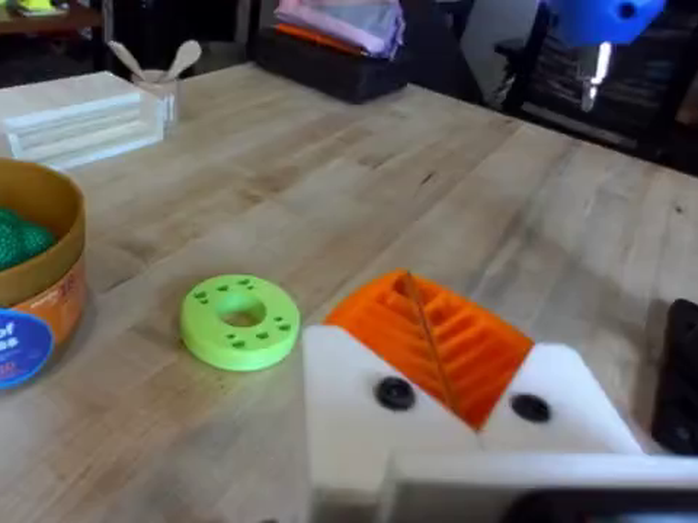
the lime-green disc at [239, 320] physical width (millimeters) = 85
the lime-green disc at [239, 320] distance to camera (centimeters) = 40.5
